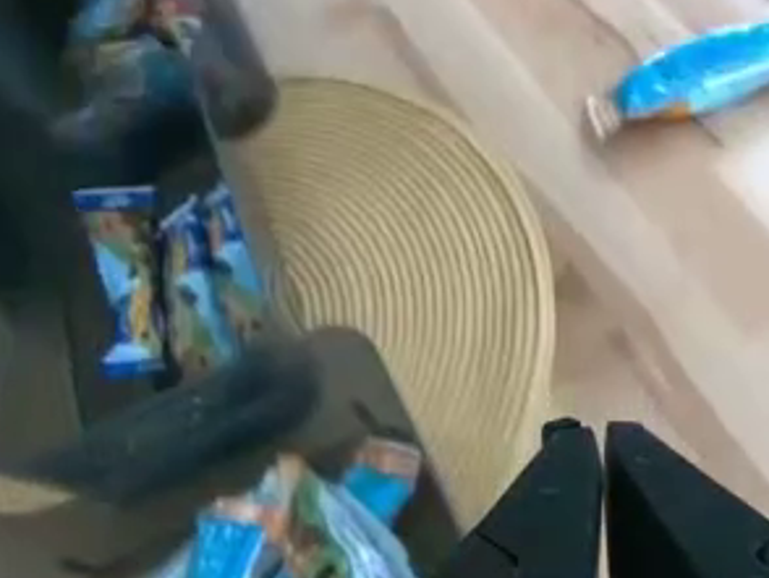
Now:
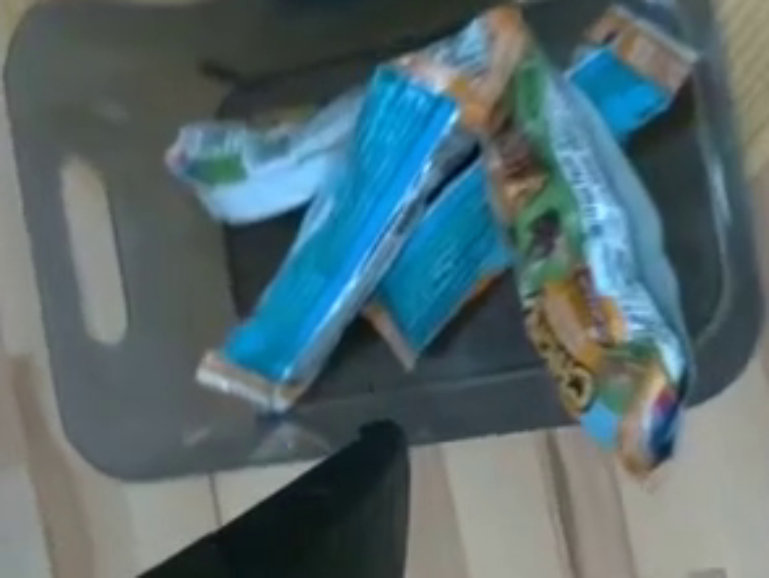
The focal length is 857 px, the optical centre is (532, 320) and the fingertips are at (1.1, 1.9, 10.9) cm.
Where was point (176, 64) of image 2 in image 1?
[41, 564]
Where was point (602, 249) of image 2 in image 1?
[364, 575]
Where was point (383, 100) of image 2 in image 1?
[208, 537]
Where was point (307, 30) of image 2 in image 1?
[145, 516]
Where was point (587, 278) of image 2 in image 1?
out of view
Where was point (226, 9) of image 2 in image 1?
[78, 514]
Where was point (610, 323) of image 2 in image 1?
out of view
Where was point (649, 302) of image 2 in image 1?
out of view
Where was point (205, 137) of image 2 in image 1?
out of view
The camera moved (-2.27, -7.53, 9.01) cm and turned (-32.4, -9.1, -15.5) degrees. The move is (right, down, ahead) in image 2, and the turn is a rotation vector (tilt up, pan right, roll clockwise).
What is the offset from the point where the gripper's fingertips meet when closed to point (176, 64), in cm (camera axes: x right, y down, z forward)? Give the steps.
Same point in image 1: (41, 564)
Lens distortion: small
Without the rotation = (41, 564) rotated by (32.4, 9.1, 15.5) degrees = (214, -49)
Parallax in y = -49 - 64 = -113 px
Pixels from centre = -49 - 320 = -369 px
Depth = (focal length × move down - pixels from centre × move ahead) / parallax = (857 × (-7.53) - (-369) × 9.01) / (-113) = (-6453.21 - (-3324.69)) / (-113) = -3128.52 / (-113) = 27.7 cm
Right of the camera ≈ -11.6 cm
Down from the camera ≈ -8.4 cm
From the fingertips = (right, down, depth) - fingertips = (-11.6, -8.4, 27.7) - (1.1, 1.9, 10.9) = (-12.7, -10.3, 16.8) cm
Would the fingertips close on that exact spot? no
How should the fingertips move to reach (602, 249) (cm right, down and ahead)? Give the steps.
Same point in image 1: (364, 575)
Lens distortion: small
Without the rotation = (364, 575) rotated by (32.4, 9.1, 15.5) degrees = (509, 46)
Parallax in y = 46 - 249 = -203 px
Pixels from centre = 46 - 320 = -274 px
Depth = (focal length × move down - pixels from centre × move ahead) / parallax = (857 × (-7.53) - (-274) × 9.01) / (-203) = (-6453.21 - (-2468.74)) / (-203) = -3984.47 / (-203) = 19.6 cm
Right of the camera = (x - centre x) × depth / focal length = (602 - 532) × 19.6 / 857 = 1.6 cm
Down from the camera = (y - centre y) × depth / focal length = (249 - 320) × 19.6 / 857 = -1.6 cm
From the fingertips = (right, down, depth) - fingertips = (1.6, -1.6, 19.6) - (1.1, 1.9, 10.9) = (0.5, -3.5, 8.7) cm
Would the fingertips close on that exact spot? no
